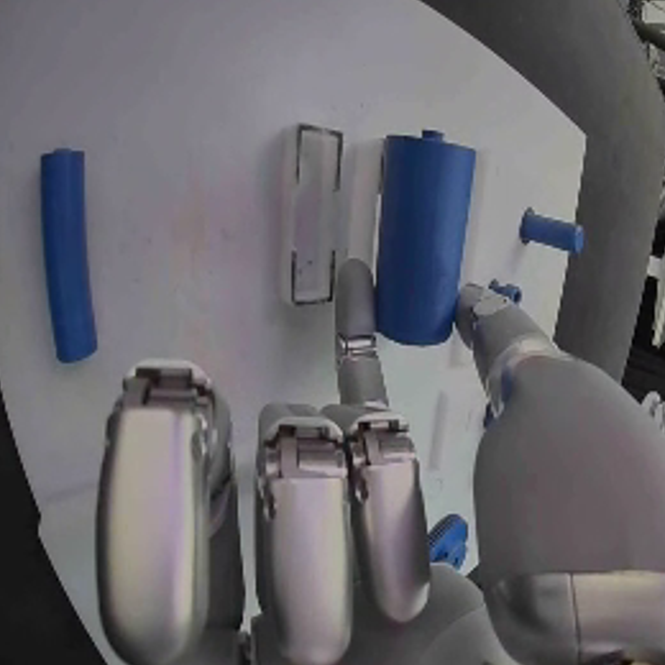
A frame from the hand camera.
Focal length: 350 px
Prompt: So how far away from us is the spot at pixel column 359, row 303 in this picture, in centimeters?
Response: I'd say 12.9 cm.

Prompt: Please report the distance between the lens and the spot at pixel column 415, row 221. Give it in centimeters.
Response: It's roughly 11.3 cm from the lens.

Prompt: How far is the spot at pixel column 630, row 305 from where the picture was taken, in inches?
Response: About 17.0 in.

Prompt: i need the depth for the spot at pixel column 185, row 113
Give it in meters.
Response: About 0.112 m.

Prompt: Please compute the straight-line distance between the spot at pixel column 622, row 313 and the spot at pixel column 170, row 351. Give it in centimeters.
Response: ~59.2 cm

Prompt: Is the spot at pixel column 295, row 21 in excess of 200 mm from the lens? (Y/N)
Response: N

